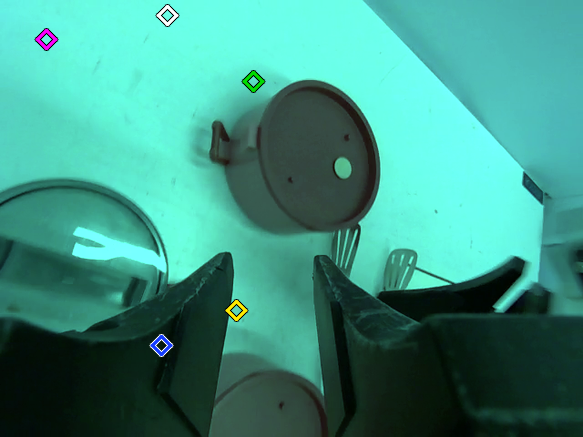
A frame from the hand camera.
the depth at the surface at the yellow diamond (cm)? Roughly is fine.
Looks like 35cm.
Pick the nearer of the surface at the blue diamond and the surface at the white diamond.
It looks like the surface at the blue diamond is nearer.
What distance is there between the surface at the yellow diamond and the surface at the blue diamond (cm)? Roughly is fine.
Close to 29cm.
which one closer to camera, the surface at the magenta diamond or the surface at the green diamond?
The surface at the magenta diamond, it seems.
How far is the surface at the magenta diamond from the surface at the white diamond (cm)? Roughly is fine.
About 11cm, straight-line.
